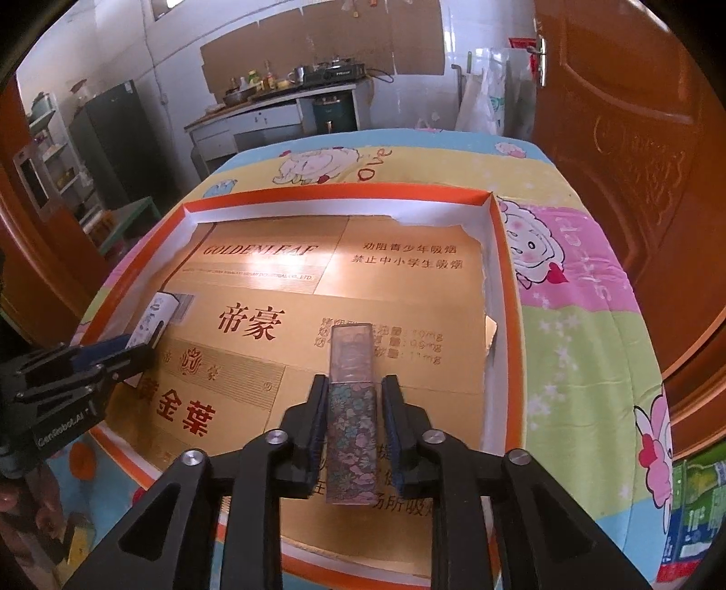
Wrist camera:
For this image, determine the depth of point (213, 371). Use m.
0.148 metres, roughly.
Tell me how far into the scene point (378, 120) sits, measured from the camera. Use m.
1.603 metres.
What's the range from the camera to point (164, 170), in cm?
It's 198.1 centimetres away.
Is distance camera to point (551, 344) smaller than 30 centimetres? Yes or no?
Yes
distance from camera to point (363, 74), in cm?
Close to 117.1 centimetres.
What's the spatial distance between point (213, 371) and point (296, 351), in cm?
Around 5.4 centimetres.
